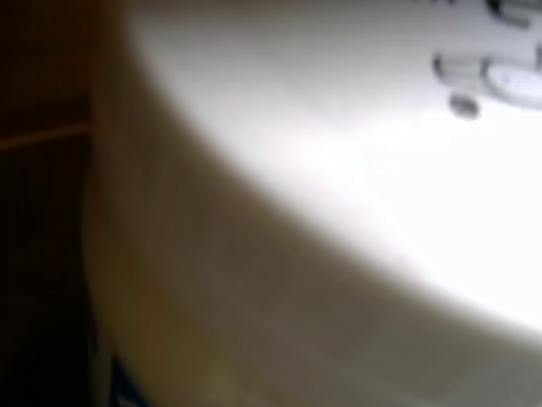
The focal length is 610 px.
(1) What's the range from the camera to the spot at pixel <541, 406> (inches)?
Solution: roughly 1.8 inches
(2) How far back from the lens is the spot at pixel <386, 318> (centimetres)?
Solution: roughly 4.2 centimetres
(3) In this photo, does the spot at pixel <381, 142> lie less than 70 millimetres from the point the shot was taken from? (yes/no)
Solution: yes
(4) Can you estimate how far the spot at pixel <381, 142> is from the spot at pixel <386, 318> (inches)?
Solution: roughly 0.5 inches
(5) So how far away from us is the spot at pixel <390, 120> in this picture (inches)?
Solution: roughly 1.8 inches
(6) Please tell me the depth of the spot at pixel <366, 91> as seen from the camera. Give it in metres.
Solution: roughly 0.047 metres
